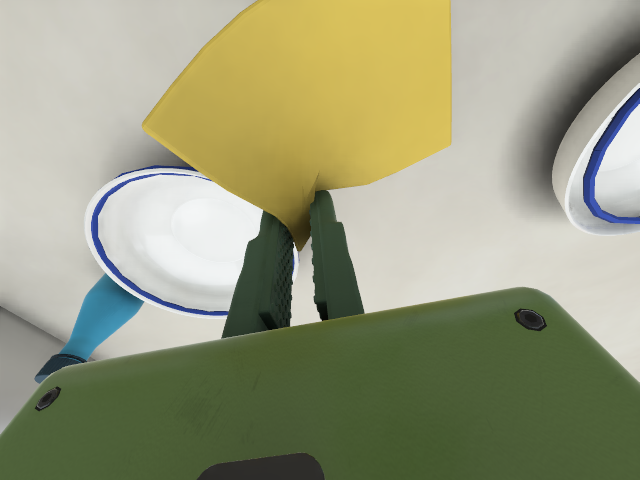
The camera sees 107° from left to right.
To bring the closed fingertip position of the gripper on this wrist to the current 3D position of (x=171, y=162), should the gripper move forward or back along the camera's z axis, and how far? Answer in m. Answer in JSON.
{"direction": "forward", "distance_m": 0.097}

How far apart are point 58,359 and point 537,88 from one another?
1.688 feet

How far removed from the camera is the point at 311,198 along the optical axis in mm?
114

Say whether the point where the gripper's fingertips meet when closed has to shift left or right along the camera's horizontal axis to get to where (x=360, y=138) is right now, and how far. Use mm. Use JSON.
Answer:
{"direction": "right", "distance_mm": 30}

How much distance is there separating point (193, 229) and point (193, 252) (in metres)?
0.038

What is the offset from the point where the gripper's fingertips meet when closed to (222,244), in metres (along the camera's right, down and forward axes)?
(-0.112, 0.031, 0.156)

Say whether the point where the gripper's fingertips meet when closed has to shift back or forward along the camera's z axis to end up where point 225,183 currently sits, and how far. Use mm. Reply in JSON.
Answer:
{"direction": "back", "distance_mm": 54}

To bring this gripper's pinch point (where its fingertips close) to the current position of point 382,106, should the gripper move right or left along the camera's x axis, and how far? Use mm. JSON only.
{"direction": "right", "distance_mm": 38}

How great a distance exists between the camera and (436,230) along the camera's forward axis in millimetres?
316

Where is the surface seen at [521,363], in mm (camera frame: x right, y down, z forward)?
(31, 19, 36)

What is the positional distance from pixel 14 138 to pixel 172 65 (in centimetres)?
17.1

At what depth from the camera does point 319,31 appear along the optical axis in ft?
0.267

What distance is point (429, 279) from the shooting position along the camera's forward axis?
377 mm

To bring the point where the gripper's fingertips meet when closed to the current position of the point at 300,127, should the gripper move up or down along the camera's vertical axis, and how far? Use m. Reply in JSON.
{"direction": "up", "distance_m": 0.019}

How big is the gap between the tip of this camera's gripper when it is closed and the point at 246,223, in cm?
15.9

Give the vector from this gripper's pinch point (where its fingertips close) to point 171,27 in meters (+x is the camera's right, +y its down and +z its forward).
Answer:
(-0.101, -0.135, 0.035)

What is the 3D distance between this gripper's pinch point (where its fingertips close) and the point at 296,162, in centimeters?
4.4

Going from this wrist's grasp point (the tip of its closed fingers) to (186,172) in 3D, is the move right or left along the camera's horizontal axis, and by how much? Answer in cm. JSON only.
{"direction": "left", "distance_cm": 9.5}

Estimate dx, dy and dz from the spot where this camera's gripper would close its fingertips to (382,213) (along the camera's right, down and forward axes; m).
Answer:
(0.089, -0.008, 0.151)

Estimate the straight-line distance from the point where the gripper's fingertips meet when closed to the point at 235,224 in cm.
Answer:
16.6
